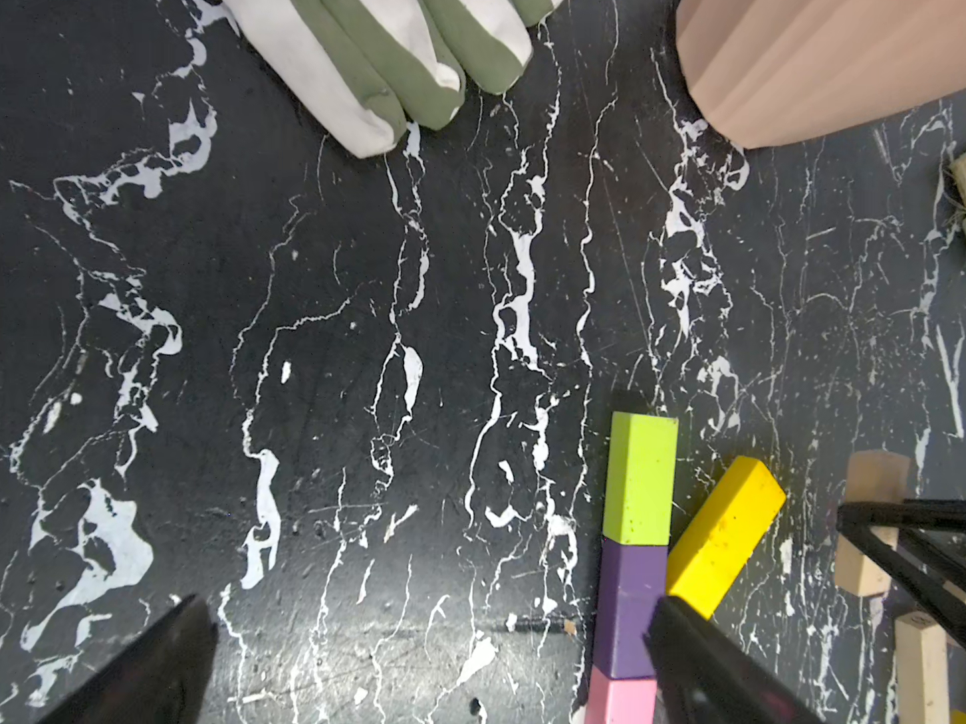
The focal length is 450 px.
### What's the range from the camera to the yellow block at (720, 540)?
23.7 centimeters

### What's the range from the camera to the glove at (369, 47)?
19.1 centimeters

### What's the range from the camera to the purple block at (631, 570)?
21.9 centimeters

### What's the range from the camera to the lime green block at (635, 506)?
22.1 centimeters

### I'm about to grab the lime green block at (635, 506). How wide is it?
3.3 centimeters

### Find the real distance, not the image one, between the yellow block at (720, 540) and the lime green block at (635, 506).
5.9 centimeters

